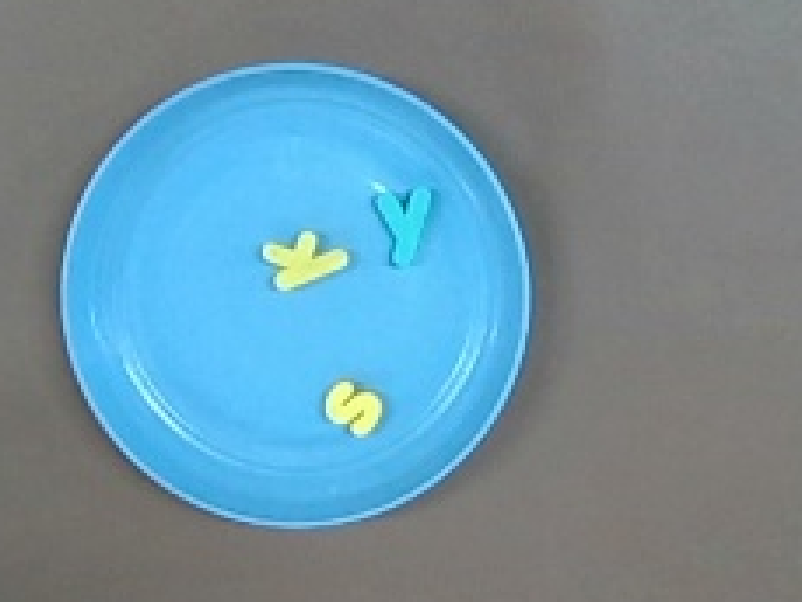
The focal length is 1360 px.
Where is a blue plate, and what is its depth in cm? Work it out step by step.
Pixel: (208, 369)
Endpoints: (130, 132), (459, 461)
Size in the image = √((459 - 130)² + (461 - 132)²) = 465 px
Physical size ≈ 19.8 cm
Distance = focal length · physical size / size in the image = 1360 · 19.8 / 465 = 57.9 cm
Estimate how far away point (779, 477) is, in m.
0.609
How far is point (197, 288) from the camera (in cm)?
59.2
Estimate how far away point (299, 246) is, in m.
0.589
